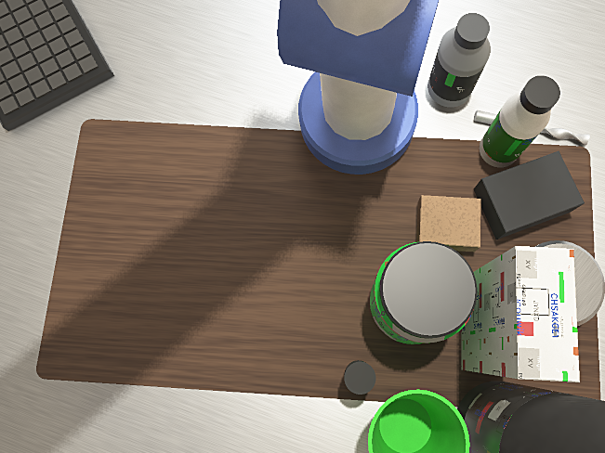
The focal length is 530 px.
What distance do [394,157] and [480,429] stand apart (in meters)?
0.275

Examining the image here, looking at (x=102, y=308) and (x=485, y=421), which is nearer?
(x=485, y=421)

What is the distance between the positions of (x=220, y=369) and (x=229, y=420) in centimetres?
4.9

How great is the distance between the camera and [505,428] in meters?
0.360

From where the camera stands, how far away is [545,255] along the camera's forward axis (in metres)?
0.361

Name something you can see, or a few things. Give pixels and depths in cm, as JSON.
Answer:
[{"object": "cylinder", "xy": [360, 377], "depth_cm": 46.1}, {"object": "box", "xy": [524, 317], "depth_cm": 35.3}, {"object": "cup", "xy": [418, 430], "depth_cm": 50.5}]

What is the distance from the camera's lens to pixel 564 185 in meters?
0.515

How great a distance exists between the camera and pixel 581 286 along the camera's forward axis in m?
0.493

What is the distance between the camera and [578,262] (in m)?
0.499

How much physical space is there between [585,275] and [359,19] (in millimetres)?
333

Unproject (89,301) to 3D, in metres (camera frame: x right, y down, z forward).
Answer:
(-0.217, 0.077, 0.565)

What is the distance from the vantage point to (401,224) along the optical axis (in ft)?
1.826

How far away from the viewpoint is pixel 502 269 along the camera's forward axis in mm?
394

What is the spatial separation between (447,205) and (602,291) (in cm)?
16.8

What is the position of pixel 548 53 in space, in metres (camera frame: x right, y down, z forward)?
(0.280, -0.197, 0.588)

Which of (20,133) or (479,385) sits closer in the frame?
(479,385)

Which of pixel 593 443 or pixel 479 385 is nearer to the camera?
pixel 593 443

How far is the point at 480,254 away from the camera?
543mm
